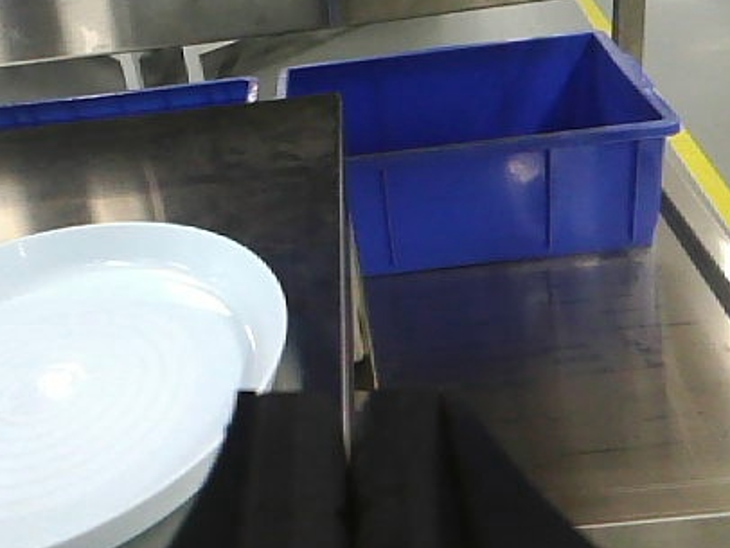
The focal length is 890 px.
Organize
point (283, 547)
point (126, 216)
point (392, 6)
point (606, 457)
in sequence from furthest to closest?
1. point (606, 457)
2. point (392, 6)
3. point (126, 216)
4. point (283, 547)

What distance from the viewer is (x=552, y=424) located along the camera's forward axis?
89.6 centimetres

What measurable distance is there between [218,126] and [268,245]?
15.3 centimetres

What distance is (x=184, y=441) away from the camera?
30.0 cm

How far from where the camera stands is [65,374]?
340 mm

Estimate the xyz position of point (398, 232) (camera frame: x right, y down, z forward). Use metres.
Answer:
(0.042, -0.053, 1.127)

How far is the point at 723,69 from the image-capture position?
7.119 feet

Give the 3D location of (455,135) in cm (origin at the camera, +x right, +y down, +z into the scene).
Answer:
(13.6, -20.7, 132.3)

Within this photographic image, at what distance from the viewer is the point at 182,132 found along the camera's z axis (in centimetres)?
53.1

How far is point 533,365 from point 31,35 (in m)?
0.64

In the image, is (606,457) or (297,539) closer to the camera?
(297,539)

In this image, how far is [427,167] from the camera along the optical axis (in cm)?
106.5

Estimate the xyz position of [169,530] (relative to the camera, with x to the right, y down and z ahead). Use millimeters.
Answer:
(-59, 77, 274)

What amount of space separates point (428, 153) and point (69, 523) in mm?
823

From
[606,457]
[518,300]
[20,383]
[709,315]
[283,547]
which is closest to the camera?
[283,547]

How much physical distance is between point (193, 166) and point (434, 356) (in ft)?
1.89

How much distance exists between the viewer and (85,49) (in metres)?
0.52

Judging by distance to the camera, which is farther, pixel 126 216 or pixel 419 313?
pixel 419 313

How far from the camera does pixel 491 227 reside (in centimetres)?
112.3

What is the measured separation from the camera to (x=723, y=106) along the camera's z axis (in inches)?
81.18

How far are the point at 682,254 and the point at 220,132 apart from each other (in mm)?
761

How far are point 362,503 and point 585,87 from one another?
4.006 ft

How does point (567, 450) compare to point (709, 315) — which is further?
point (709, 315)
